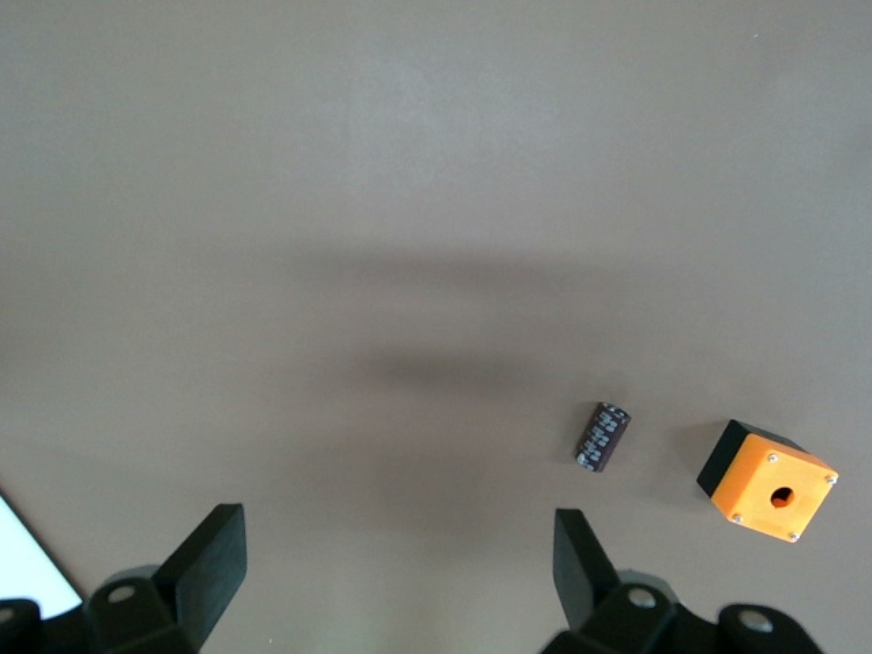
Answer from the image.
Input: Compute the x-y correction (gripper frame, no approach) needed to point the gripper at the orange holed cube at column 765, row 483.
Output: You'd move 30.2cm right and 11.1cm down.
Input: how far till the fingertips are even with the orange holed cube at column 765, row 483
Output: 28.5cm in the pointing direction.
